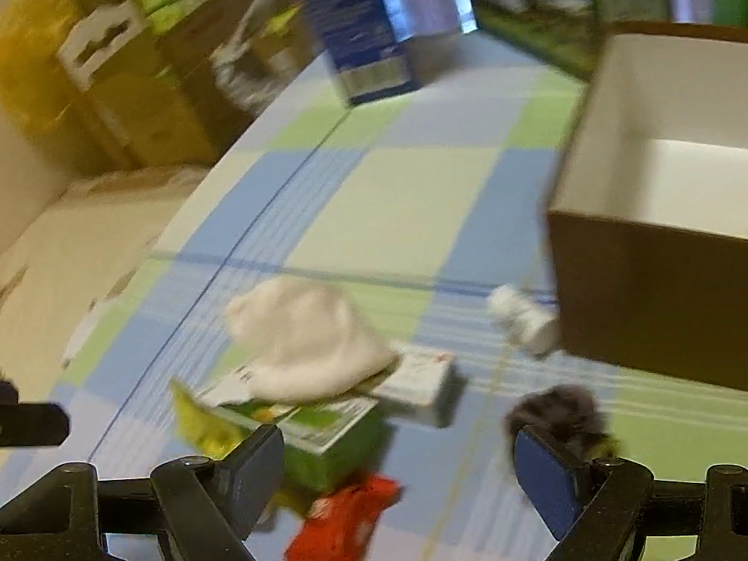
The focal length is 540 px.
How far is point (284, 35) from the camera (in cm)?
107.1
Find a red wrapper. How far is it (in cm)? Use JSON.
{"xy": [345, 521], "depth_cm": 27.4}
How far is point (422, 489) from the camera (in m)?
0.299
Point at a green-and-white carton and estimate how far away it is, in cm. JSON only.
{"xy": [321, 427], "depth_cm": 29.6}
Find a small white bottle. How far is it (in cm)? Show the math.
Position in the image: (523, 323)
Endpoints: (487, 302), (559, 343)
Size in the image = √((559 − 487)² + (343 − 302)²) = 83 px
Physical size ≈ 5.5 cm
Distance from the camera = focal length × physical size / size in the image = 540 × 5.5 / 83 = 35.8 cm
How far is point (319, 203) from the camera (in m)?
0.516
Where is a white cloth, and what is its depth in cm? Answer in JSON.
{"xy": [306, 349], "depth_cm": 31.7}
